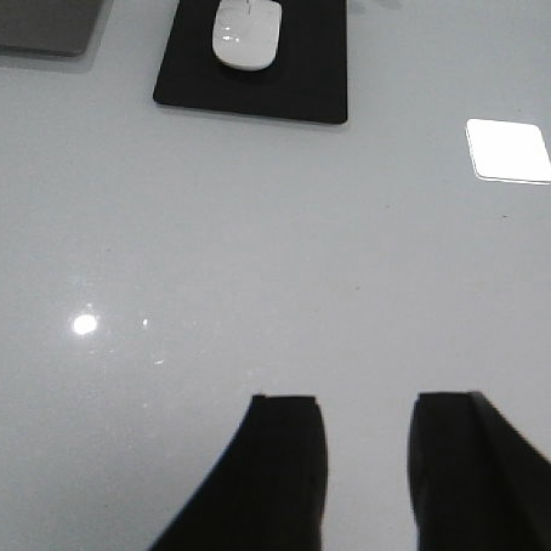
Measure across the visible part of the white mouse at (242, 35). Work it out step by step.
Physical size ≈ 5.8 cm
Opposite edges: (212, 35), (278, 35)
Size in the image = 278 - 212 = 66 px
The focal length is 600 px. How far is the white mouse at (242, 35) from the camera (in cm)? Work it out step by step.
Depth = focal length × physical size / size in the image = 600 × 5.8 / 66 = 52.7 cm
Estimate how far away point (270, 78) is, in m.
0.539
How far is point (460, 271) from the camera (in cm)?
44.6
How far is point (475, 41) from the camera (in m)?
0.627
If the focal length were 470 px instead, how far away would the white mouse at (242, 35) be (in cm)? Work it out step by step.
Depth = focal length × physical size / size in the image = 470 × 5.8 / 66 = 41.3 cm
